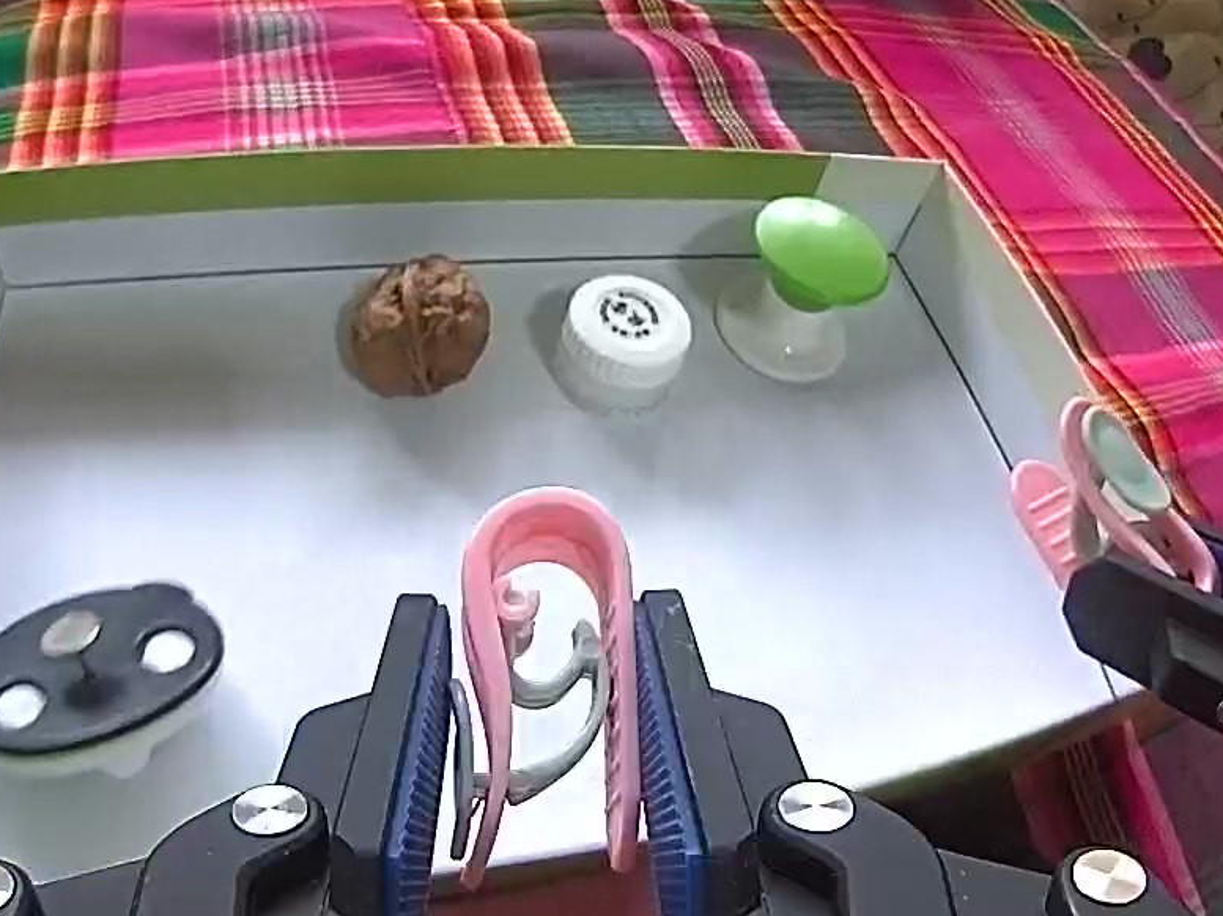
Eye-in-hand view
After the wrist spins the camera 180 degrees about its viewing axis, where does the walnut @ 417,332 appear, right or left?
right
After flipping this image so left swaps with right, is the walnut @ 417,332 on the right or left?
right
